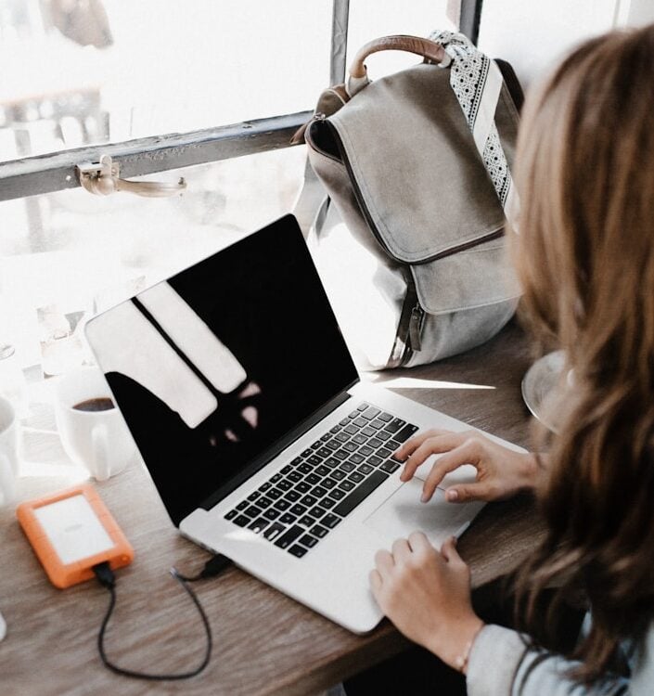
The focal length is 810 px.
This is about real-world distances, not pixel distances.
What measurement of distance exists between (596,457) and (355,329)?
53cm

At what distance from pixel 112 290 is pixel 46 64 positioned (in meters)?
0.31

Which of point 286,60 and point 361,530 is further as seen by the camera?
point 286,60

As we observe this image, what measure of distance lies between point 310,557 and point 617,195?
432mm

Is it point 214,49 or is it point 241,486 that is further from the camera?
point 214,49

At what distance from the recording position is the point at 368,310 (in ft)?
3.63

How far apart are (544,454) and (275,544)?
1.06ft

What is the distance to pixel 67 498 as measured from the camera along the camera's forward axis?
0.85 m

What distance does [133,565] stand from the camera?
79cm

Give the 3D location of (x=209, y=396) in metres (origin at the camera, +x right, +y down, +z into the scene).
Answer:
(-0.13, 0.05, 0.86)

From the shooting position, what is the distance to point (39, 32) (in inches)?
40.3

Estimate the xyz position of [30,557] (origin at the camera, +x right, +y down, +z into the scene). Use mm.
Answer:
(-293, 206, 795)

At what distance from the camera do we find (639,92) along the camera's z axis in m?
0.55

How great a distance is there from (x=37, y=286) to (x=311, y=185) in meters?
0.46

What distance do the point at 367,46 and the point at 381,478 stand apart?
58cm

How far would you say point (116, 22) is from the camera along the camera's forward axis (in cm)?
108

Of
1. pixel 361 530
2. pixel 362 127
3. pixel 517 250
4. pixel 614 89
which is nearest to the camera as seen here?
pixel 614 89

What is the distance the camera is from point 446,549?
0.79 meters

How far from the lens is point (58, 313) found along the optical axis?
1.12 meters

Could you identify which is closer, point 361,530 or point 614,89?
point 614,89

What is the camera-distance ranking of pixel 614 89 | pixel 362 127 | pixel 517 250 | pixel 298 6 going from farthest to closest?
pixel 298 6 → pixel 362 127 → pixel 517 250 → pixel 614 89

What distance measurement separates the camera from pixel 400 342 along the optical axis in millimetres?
1072

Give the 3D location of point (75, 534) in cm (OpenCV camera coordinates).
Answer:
(-25, 19, 80)
